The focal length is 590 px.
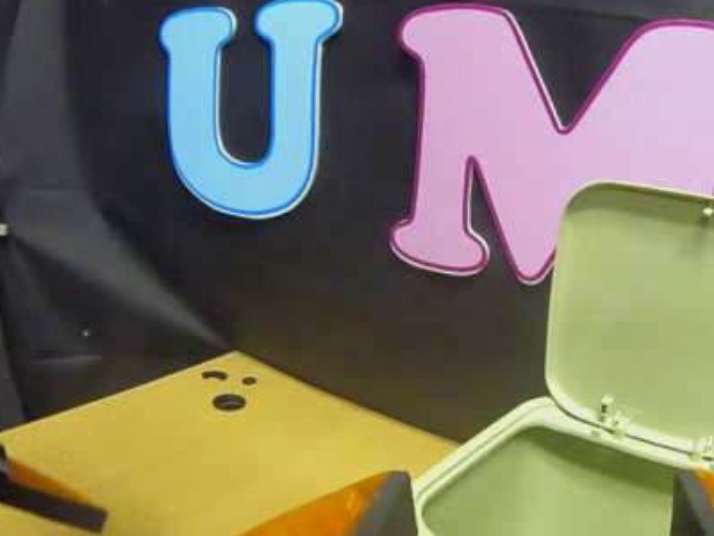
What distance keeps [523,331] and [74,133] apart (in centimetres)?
86.4

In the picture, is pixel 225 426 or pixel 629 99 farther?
pixel 225 426

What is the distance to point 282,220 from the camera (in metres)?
0.713

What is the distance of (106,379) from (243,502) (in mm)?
525

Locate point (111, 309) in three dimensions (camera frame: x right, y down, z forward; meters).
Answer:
(-0.471, 0.090, 1.012)

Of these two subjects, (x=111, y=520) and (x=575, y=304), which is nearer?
(x=575, y=304)

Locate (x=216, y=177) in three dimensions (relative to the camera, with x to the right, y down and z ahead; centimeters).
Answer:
(-19.0, -12.8, 73.8)

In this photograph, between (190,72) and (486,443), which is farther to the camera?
(190,72)

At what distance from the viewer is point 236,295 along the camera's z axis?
870 mm

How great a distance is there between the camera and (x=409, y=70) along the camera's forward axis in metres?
0.531

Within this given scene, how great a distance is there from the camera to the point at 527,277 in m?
0.531

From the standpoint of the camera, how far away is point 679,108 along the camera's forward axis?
0.386m

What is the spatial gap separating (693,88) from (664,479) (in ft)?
1.126

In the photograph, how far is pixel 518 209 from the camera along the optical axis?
0.509m

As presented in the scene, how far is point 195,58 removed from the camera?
27.36 inches

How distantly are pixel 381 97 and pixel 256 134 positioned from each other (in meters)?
0.186

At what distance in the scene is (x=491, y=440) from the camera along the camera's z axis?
35.3 centimetres

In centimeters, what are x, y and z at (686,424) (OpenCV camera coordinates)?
(20.9, 12.2, 32.2)

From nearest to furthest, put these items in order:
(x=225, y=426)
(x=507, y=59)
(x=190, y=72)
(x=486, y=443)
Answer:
(x=486, y=443)
(x=507, y=59)
(x=190, y=72)
(x=225, y=426)

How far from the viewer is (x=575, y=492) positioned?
0.401 meters

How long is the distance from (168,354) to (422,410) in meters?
0.532

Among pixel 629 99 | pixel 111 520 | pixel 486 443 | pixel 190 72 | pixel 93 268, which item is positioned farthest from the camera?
pixel 93 268

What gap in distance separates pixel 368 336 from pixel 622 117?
0.441 m
